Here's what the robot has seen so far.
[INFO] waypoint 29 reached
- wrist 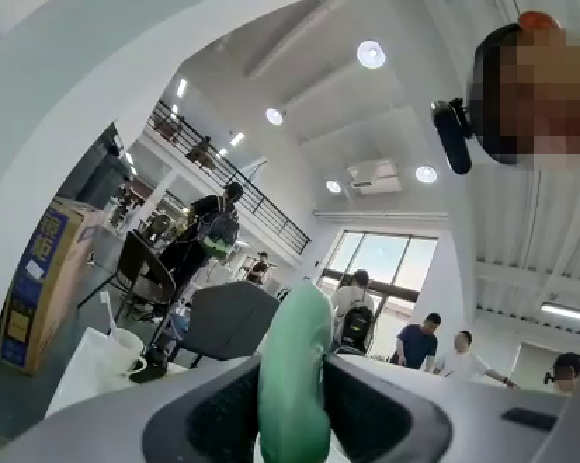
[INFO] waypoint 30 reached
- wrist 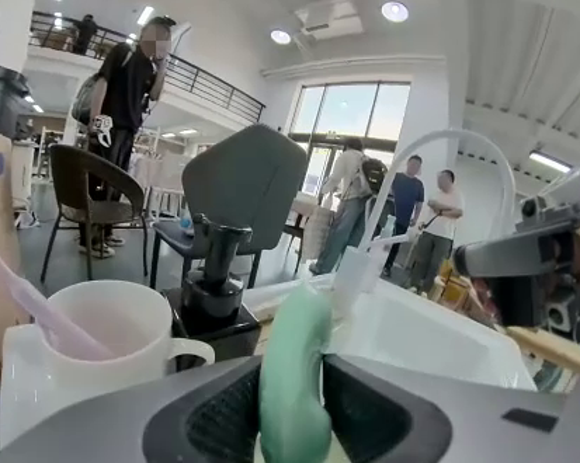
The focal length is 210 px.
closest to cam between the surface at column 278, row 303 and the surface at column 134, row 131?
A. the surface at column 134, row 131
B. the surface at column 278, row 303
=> B
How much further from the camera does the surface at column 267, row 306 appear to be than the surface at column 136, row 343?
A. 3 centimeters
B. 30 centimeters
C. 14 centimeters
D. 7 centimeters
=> C
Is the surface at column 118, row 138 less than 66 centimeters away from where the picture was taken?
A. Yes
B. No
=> B
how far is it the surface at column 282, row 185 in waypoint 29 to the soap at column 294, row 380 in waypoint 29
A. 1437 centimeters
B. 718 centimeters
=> B
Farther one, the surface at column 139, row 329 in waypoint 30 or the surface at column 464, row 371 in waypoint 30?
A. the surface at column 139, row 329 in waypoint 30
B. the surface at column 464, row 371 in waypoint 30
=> B
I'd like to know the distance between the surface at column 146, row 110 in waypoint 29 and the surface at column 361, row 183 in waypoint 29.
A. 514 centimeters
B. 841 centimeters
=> A
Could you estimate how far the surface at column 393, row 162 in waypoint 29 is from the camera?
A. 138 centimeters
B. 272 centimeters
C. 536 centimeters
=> C
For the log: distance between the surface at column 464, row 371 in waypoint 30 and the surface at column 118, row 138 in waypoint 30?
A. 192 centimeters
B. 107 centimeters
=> A
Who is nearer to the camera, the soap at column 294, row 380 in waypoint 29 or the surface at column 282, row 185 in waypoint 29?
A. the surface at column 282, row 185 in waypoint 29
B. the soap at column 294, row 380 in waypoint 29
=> B
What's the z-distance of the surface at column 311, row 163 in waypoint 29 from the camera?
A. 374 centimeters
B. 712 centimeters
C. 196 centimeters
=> B
